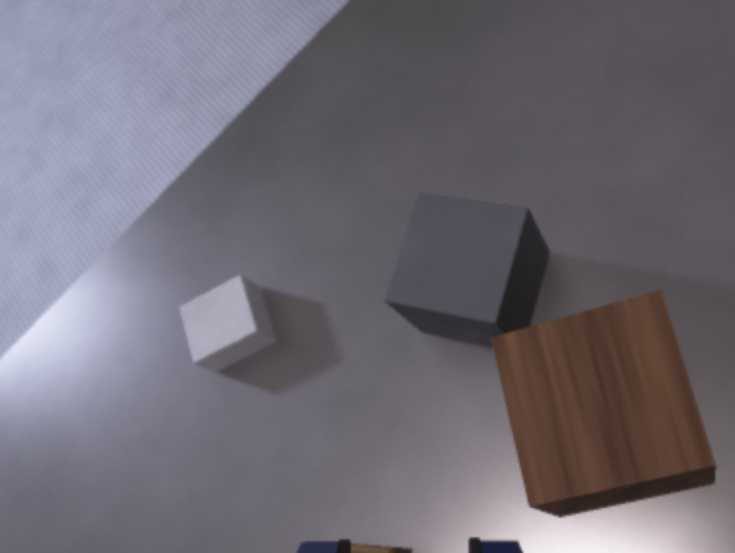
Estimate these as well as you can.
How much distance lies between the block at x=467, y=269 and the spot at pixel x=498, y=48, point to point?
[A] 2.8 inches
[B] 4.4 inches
[B] 4.4 inches

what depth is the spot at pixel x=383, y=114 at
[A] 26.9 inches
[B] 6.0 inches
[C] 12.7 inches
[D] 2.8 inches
[C] 12.7 inches

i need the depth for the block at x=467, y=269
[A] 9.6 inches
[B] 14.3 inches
[A] 9.6 inches

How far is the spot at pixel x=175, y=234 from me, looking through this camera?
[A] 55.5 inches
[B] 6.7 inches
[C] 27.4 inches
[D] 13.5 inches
[D] 13.5 inches

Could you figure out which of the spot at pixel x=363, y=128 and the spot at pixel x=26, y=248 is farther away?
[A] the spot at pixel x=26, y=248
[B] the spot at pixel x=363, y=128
[A] the spot at pixel x=26, y=248

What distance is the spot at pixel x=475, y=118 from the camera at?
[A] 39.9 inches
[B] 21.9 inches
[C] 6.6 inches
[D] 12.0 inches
[D] 12.0 inches

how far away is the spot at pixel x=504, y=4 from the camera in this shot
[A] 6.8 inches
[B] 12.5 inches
[B] 12.5 inches

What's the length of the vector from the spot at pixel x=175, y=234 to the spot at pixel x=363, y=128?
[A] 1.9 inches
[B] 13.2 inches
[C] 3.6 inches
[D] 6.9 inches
[C] 3.6 inches

